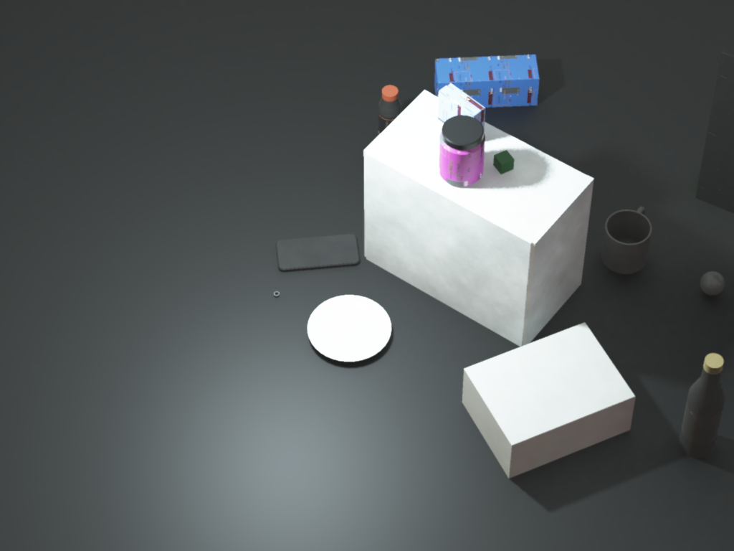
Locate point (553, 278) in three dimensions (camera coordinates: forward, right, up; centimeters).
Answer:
(355.5, 31.9, -0.4)

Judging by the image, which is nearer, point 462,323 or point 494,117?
point 462,323

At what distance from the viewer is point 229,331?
3.637 meters

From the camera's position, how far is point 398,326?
3.643 meters

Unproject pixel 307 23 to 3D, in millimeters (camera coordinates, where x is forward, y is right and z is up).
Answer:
(4128, -118, 502)

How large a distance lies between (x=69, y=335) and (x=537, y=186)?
0.861m

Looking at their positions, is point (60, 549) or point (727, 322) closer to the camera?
point (60, 549)

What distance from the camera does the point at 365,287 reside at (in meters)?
3.700

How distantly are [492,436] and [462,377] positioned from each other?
0.161m

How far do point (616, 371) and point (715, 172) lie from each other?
0.426 meters

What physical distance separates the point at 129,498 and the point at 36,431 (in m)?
0.215

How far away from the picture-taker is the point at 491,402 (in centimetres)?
341.9

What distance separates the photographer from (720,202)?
12.045 feet

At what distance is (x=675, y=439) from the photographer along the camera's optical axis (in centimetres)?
348.9

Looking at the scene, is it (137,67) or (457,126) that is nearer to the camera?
(457,126)

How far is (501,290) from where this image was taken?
139.27 inches

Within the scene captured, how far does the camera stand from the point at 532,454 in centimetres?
341.6
